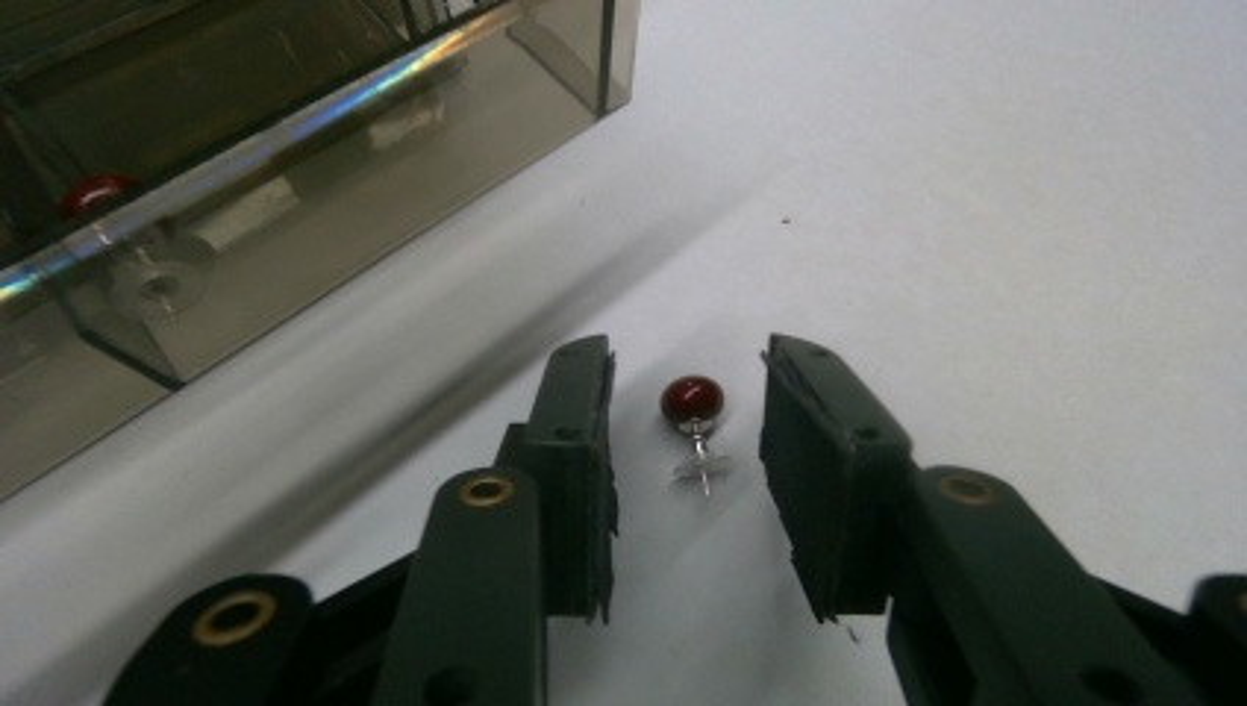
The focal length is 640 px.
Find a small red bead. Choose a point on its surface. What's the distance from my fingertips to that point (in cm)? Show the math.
Where the fingertips would meet: at (681, 389), depth ≈ 11.2 cm
Small red bead: at (695, 392), depth ≈ 11.1 cm
Forward = object depth − fingertip depth = 11.1 − 11.2 = -0.1 cm
Right of the fingertips ≈ 0.2 cm
Down from the fingertips ≈ 0.0 cm
Total distance = √(forward² + right² + down²) = √((-0.1)² + 0.2² + 0.0²) = 0.2 cm
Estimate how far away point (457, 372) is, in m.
0.121
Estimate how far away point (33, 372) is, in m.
0.064
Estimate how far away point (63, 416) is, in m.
0.071
